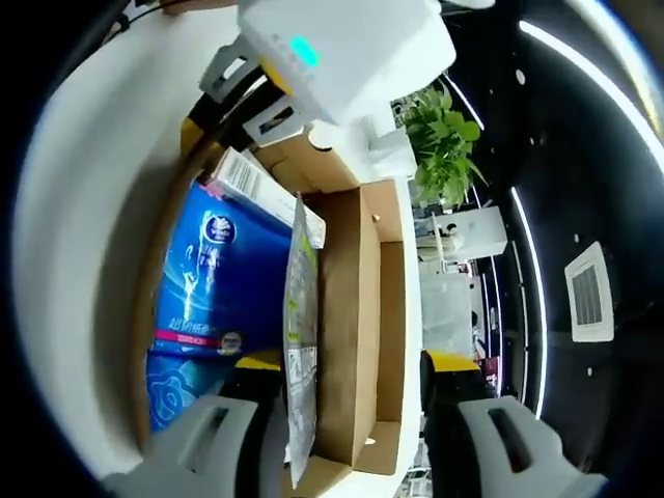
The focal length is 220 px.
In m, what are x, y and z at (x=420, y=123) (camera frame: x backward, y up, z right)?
(-0.508, 0.362, 0.208)

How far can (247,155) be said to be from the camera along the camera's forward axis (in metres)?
0.174

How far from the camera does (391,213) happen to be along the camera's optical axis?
0.305 m

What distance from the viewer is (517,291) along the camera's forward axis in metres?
3.908

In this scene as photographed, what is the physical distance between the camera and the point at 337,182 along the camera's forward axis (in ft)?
0.773

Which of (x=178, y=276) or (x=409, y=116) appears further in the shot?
(x=409, y=116)

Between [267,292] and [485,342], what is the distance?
611.3cm

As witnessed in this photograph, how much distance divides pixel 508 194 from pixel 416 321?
187.75 inches

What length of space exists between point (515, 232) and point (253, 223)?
534.8 cm

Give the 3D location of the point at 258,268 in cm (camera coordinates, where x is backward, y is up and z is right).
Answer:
(-14.1, -1.0, -6.0)

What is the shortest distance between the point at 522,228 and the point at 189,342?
16.705 feet

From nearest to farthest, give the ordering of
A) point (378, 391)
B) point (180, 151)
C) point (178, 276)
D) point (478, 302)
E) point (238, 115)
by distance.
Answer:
point (178, 276), point (238, 115), point (180, 151), point (378, 391), point (478, 302)

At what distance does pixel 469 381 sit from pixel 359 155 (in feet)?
1.852

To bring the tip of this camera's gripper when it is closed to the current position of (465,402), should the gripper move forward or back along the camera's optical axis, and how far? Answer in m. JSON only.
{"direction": "back", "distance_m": 0.072}

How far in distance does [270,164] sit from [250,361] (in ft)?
0.596

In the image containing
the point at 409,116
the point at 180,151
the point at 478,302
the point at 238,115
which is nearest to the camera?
the point at 238,115

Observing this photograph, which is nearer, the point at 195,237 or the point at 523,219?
the point at 195,237

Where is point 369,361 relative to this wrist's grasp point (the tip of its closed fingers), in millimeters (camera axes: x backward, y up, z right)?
(-103, -70, 16)

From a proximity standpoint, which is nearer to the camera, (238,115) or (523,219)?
(238,115)

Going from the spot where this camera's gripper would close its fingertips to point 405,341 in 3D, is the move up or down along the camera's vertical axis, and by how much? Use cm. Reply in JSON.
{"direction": "down", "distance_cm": 8.2}

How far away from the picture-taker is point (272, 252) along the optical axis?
0.155 metres

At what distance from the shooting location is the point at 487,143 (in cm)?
388.8

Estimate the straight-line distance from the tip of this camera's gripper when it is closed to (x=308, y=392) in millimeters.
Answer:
70

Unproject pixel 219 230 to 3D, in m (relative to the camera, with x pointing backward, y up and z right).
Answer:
(-0.117, 0.014, -0.077)

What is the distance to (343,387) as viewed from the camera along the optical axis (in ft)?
0.562

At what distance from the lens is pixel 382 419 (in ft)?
0.838

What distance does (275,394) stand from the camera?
0.068 metres
